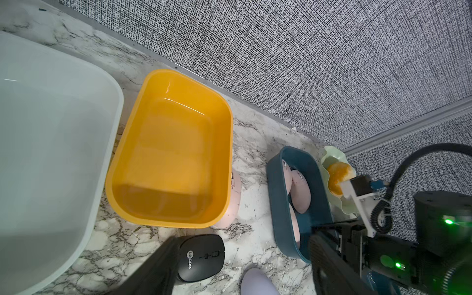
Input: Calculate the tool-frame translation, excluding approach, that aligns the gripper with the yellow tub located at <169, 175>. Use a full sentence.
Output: To center the yellow tub located at <169, 175> on the tool axis, the gripper moves 0.122 m to the left and 0.076 m down.
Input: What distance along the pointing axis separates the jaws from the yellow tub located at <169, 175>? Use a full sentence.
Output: The remaining forward travel before the fingers are even with the yellow tub located at <169, 175> is 0.171 m.
